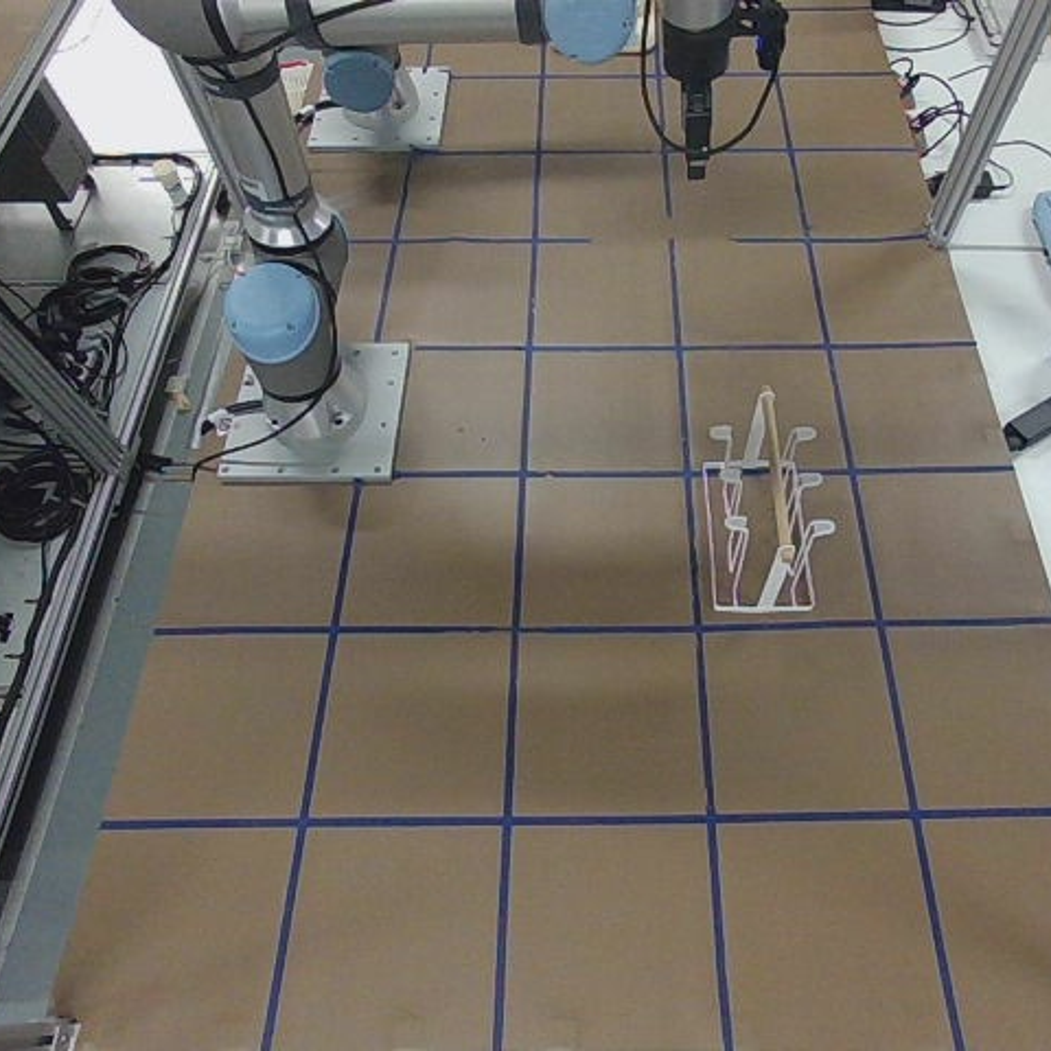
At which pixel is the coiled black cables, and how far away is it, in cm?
(36, 495), 199.3 cm
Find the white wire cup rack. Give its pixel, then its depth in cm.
(763, 541), 112.0 cm
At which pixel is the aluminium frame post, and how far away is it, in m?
(995, 121), 1.196 m
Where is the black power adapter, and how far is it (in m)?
(1021, 432), 1.275 m
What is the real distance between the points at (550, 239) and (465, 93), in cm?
46.6
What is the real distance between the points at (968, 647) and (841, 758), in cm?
23.2
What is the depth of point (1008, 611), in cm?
106.3
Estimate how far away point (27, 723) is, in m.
1.671
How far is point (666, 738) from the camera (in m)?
0.993
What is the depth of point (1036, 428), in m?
1.283
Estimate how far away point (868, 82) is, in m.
1.637
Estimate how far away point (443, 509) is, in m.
1.152
